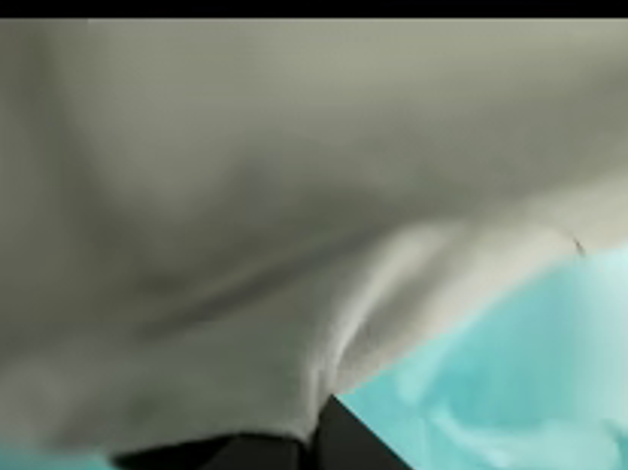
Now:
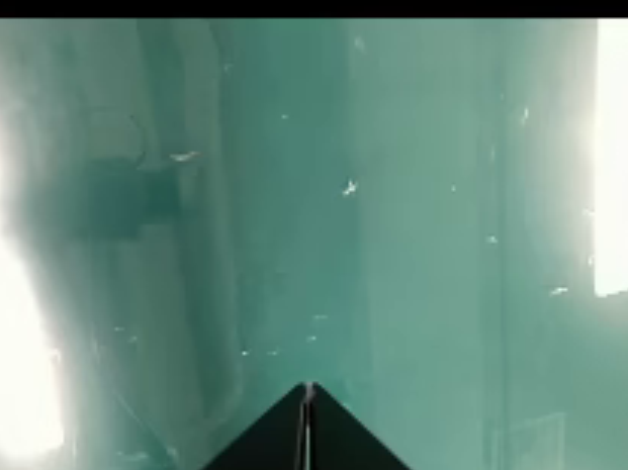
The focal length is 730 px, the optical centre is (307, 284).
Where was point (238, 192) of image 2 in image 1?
out of view
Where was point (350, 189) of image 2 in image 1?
out of view
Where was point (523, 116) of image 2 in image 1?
out of view
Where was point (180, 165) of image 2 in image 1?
out of view
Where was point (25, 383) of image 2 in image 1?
out of view
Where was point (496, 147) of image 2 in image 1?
out of view
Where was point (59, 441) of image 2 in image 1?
out of view
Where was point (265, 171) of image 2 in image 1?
out of view
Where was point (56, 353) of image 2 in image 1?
out of view
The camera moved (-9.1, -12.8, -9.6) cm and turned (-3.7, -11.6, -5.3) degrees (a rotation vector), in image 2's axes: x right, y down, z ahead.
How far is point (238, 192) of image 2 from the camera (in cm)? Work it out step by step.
Match in image 1: out of view, so can't triangulate
Depth ≈ 33.1 cm
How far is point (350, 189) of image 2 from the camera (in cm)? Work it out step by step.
Match in image 1: out of view, so can't triangulate
Depth ≈ 34.6 cm
